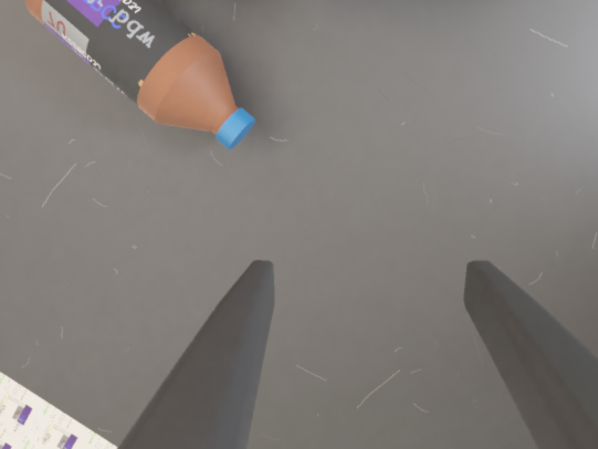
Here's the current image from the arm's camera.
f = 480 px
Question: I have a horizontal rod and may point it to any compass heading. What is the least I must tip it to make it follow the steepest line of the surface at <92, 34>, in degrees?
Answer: 14°.

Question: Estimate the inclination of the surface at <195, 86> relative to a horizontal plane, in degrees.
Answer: 38°.

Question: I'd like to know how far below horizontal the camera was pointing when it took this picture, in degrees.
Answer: 73°.

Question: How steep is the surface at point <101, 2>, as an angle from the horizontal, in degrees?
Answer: 21°.

